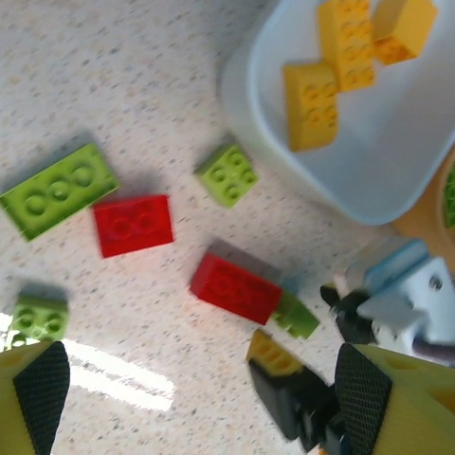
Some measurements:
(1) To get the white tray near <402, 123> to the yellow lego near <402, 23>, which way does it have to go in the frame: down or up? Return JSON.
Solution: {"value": "up"}
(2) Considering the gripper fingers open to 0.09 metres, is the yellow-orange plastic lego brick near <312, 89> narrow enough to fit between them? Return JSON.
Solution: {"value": true}
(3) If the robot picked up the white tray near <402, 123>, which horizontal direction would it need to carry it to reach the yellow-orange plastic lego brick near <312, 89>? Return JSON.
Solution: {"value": "left"}
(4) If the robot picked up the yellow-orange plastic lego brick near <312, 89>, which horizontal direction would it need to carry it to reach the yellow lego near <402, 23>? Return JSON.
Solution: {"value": "right"}
